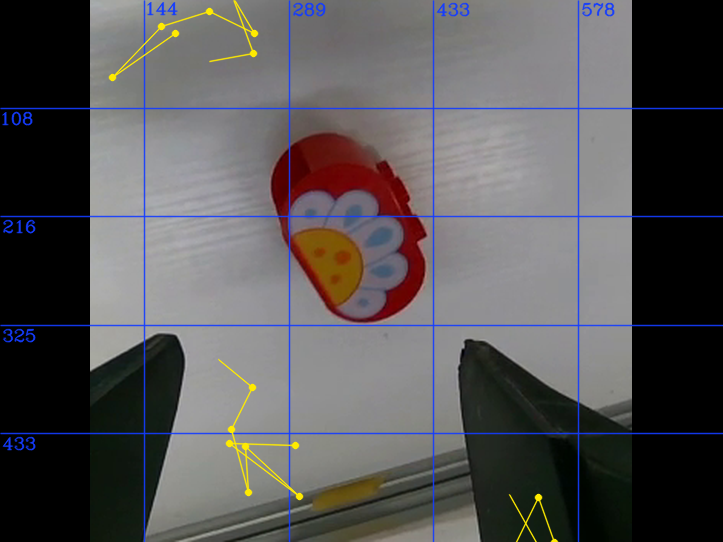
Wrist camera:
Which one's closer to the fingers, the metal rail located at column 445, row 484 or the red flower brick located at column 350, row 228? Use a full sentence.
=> Comparing the metal rail located at column 445, row 484 with the red flower brick located at column 350, row 228, the fingertips are nearer to the red flower brick.
